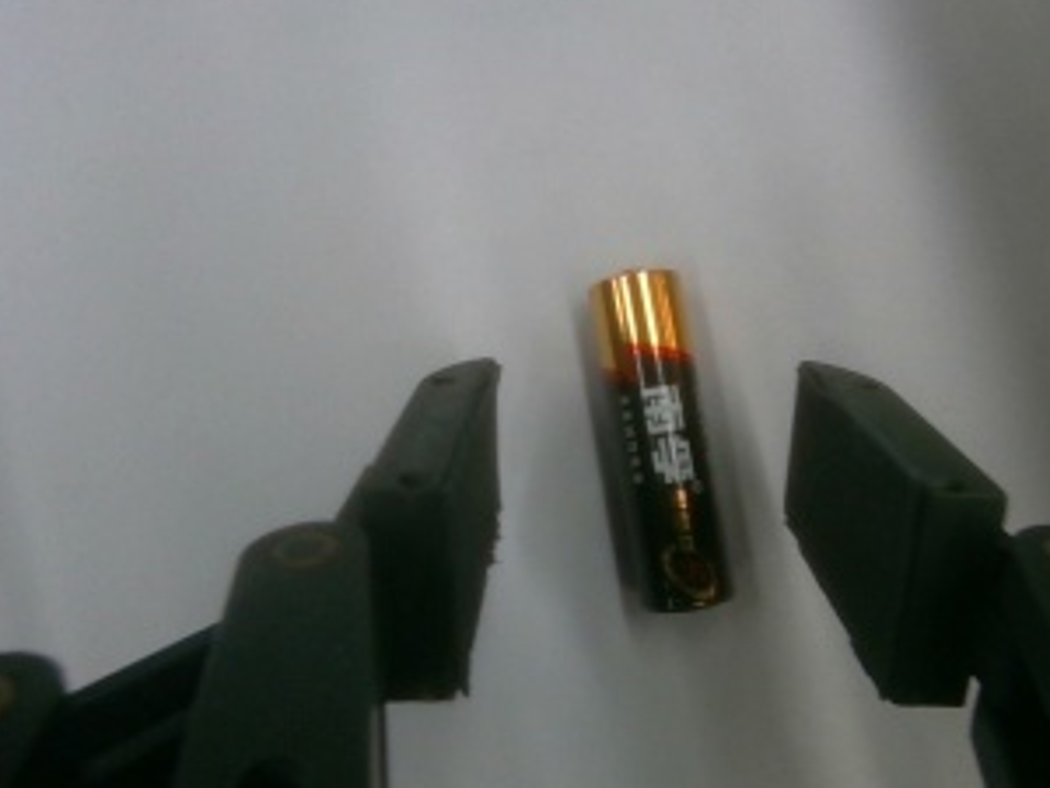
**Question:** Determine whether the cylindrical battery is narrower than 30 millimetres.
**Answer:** Yes

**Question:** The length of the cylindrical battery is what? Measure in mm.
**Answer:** 48

